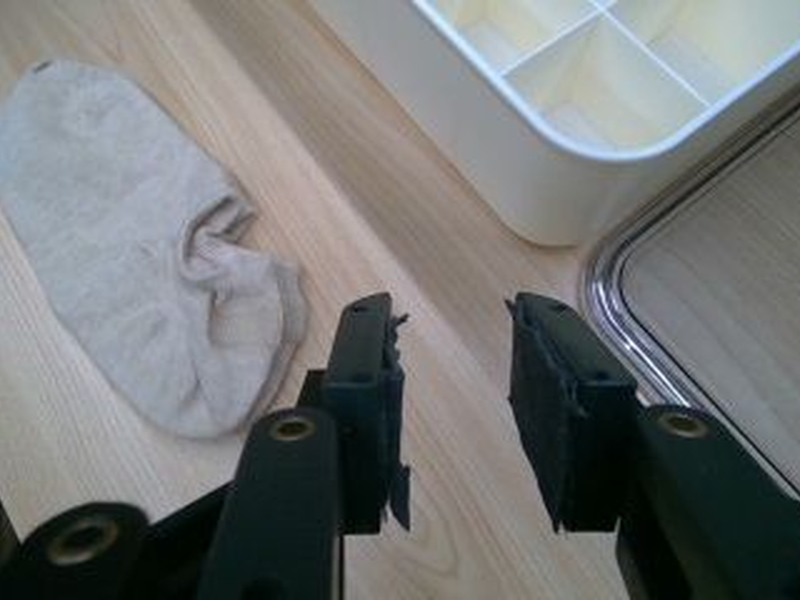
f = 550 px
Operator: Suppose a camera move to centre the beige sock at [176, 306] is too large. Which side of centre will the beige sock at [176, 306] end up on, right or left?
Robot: Right.
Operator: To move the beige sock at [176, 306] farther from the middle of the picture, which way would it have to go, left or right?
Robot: Left.
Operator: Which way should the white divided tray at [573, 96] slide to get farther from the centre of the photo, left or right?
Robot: Right.
